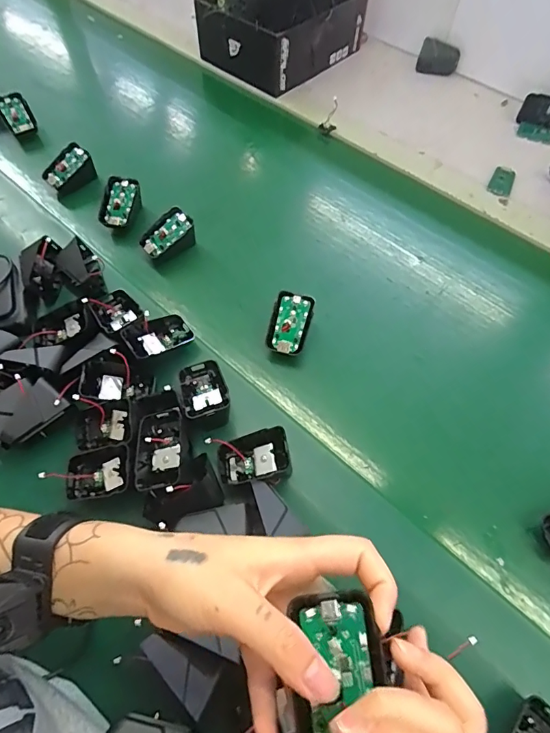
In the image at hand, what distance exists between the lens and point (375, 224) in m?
0.58

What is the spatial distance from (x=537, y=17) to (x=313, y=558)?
0.89 m

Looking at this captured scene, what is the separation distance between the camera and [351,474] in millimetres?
423

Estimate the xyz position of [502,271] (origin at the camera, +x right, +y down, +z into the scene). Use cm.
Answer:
(29.0, -12.1, 54.4)

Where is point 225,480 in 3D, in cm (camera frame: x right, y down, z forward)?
(-4.6, 10.5, 39.4)

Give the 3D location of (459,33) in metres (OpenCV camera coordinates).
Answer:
(0.316, -0.572, 0.731)

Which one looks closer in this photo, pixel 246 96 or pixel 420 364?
pixel 420 364

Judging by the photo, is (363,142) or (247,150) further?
(247,150)

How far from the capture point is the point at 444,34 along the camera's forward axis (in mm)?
753

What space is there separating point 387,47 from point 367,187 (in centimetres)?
38.5

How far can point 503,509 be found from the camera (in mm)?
405

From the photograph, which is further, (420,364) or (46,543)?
(420,364)

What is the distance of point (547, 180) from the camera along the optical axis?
0.62 meters

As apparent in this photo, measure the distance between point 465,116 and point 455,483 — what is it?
62.9 centimetres

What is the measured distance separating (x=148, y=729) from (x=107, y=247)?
51.0 cm

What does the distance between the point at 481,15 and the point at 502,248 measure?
446 mm

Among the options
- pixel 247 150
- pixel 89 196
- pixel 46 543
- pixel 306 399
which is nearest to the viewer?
pixel 46 543

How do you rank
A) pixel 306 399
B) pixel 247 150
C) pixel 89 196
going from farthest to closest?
pixel 247 150 → pixel 89 196 → pixel 306 399

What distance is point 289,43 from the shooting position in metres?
0.67

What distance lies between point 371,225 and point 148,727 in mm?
575

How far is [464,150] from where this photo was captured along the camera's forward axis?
66.9 centimetres

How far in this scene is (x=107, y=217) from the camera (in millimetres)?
553

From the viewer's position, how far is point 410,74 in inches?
30.45
